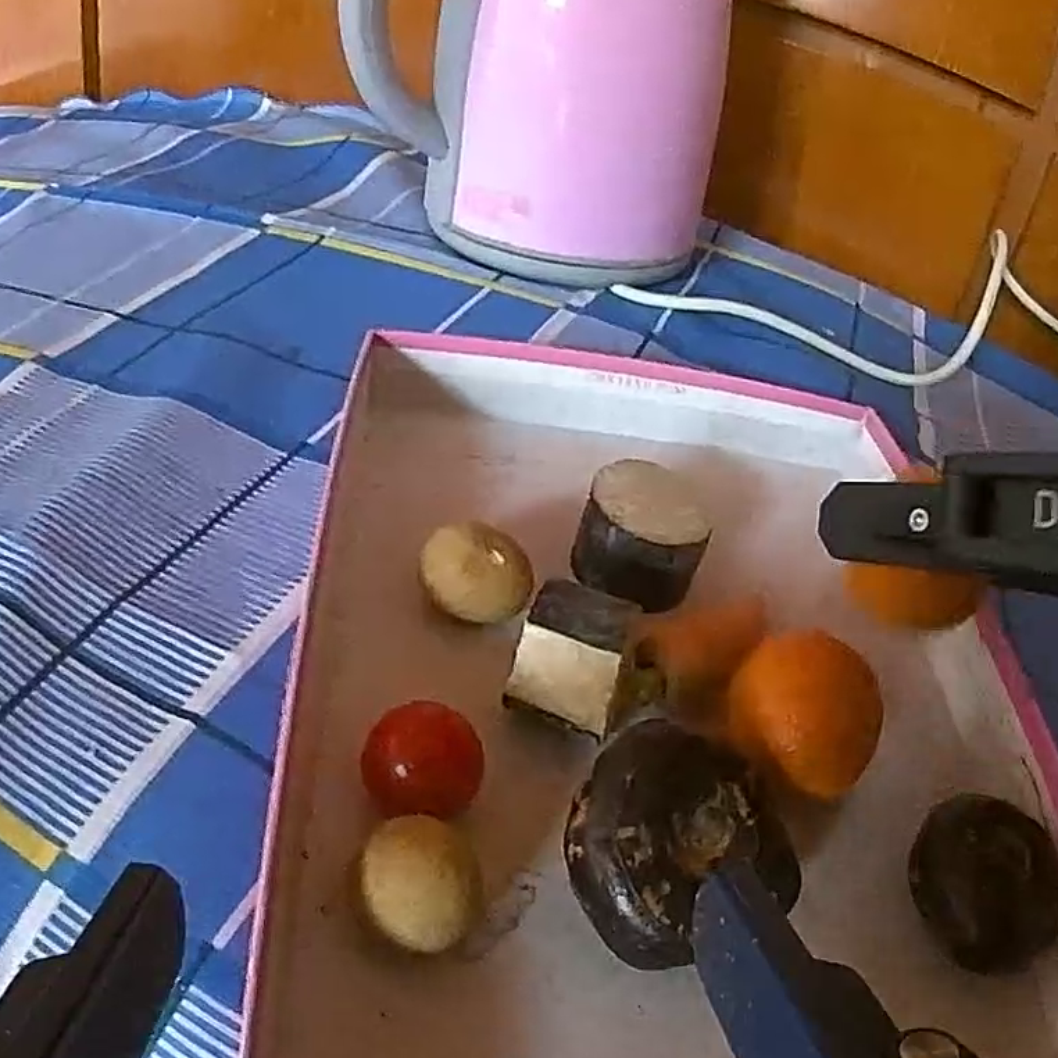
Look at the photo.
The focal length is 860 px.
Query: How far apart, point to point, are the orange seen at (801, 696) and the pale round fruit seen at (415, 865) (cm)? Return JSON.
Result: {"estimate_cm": 9.0}
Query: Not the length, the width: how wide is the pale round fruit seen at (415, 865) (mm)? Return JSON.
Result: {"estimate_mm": 22}
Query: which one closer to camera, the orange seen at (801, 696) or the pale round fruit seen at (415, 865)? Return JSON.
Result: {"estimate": "pale round fruit"}
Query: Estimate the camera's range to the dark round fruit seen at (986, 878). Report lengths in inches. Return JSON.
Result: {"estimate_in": 6.2}
